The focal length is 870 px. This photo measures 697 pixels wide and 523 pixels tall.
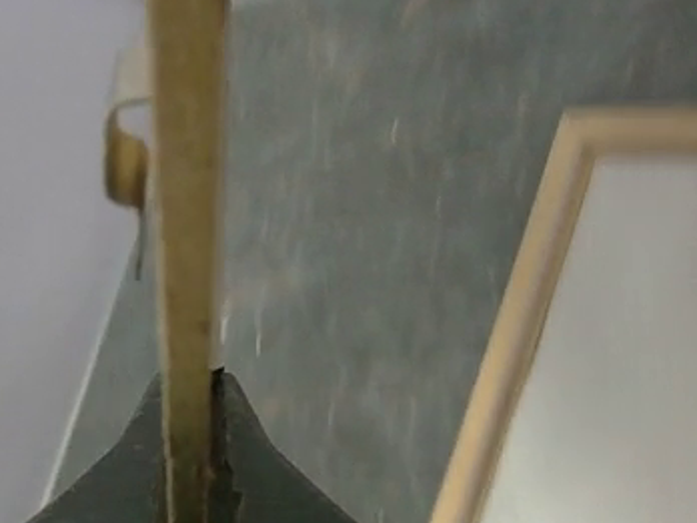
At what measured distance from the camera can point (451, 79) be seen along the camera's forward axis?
2.053 ft

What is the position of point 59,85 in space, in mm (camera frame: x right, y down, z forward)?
(-290, -177, 840)

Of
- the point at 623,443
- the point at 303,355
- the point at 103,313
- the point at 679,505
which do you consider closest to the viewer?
the point at 679,505

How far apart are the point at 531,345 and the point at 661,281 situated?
0.08 m

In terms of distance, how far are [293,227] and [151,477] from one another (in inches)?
23.51

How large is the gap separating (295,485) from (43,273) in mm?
819

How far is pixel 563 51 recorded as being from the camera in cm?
56.7

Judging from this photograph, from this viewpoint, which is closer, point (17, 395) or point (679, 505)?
point (679, 505)

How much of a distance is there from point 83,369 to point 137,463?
84.4 centimetres

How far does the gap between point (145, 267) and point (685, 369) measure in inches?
20.59

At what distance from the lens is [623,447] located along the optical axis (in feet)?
1.49

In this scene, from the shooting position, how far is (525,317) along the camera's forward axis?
0.52 metres

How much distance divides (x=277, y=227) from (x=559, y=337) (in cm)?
27.7

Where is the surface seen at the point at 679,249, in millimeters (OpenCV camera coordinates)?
(164, -5, 471)

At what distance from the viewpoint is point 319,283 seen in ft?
2.12

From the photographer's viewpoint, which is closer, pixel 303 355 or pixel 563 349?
pixel 563 349

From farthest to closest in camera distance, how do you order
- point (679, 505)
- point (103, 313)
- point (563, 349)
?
1. point (103, 313)
2. point (563, 349)
3. point (679, 505)

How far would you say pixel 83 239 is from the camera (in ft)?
2.88

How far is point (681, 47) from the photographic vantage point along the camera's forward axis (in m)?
0.51

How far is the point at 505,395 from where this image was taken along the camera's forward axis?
1.667 ft

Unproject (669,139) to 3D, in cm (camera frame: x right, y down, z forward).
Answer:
(16.6, -6.4, 49.3)

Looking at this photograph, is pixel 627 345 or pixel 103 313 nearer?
pixel 627 345

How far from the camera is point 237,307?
704mm
